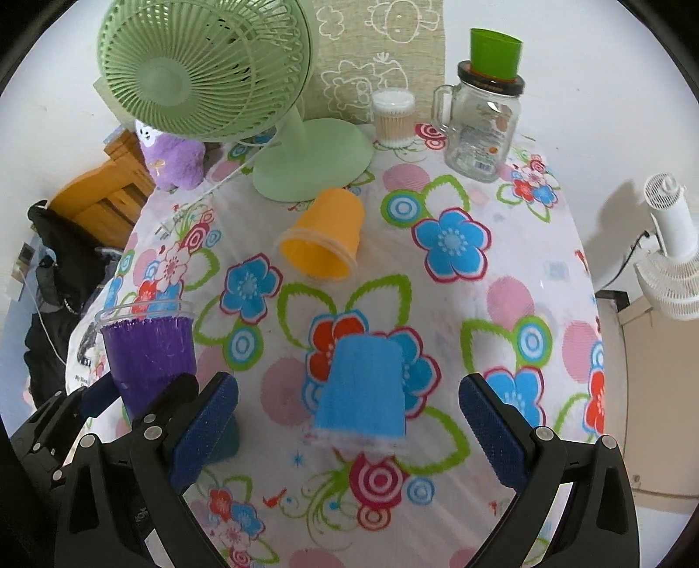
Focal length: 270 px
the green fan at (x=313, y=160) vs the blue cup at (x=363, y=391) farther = green fan
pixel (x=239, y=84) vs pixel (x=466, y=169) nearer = pixel (x=239, y=84)
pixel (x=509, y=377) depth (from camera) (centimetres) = 20.4
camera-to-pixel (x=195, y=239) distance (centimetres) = 33.3
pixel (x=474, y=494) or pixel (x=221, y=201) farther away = pixel (x=221, y=201)
